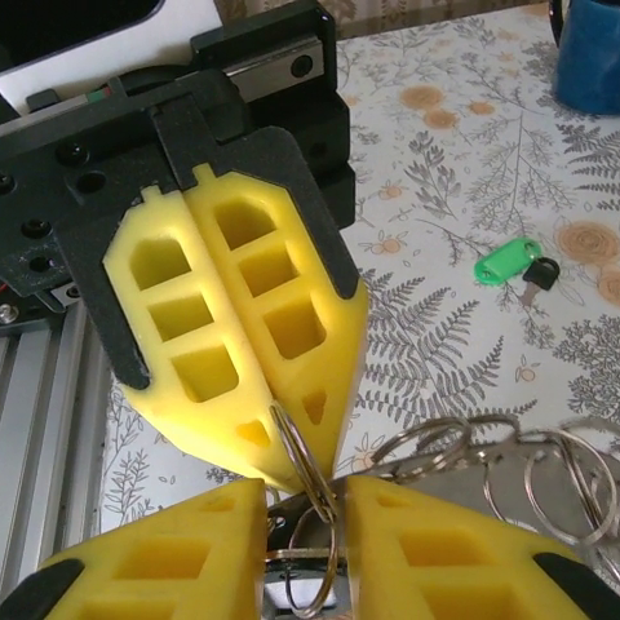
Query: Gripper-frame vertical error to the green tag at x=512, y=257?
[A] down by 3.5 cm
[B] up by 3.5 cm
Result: A
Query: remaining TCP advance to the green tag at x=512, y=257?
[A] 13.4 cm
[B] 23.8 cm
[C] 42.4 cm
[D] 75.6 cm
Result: B
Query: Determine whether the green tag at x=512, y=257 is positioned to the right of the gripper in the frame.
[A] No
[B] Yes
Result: B
